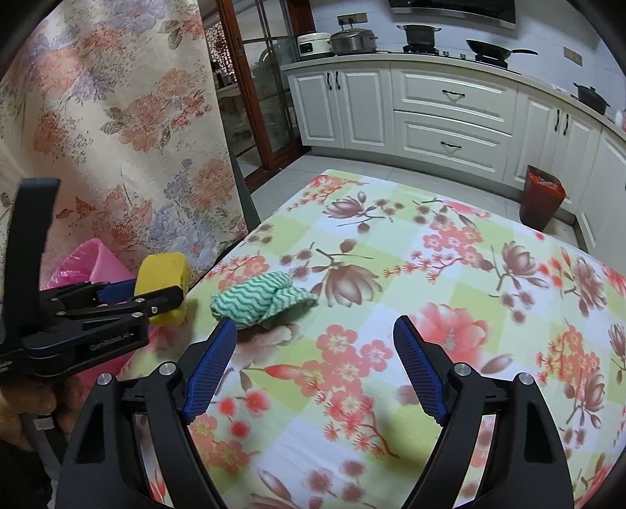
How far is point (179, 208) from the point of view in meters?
0.44

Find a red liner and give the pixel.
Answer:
(541,195)

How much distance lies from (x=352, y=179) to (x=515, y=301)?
27.2 centimetres

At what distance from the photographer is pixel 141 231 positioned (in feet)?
1.17

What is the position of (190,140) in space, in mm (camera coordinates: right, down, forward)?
(-257, -245, 410)

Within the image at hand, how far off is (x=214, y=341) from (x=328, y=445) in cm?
11.2

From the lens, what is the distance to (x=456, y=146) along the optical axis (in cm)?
112.2

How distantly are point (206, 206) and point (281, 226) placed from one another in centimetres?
30.2

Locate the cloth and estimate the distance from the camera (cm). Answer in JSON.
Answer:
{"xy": [261, 300], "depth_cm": 19.0}

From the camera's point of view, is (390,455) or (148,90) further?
(148,90)

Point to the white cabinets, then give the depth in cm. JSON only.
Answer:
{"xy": [451, 113], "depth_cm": 100.3}

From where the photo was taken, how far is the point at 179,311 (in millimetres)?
172

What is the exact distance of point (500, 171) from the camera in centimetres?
103.3

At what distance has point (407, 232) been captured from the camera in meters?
0.25

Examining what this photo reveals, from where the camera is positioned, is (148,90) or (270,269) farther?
(148,90)

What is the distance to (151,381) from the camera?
0.06 metres

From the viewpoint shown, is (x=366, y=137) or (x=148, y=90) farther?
(x=366, y=137)

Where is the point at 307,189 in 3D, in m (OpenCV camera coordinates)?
(-0.010, -0.101, 0.341)

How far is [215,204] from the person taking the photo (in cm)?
51.8

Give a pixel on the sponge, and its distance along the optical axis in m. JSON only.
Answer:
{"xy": [164, 266], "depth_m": 0.189}

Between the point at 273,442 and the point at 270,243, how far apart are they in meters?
0.21
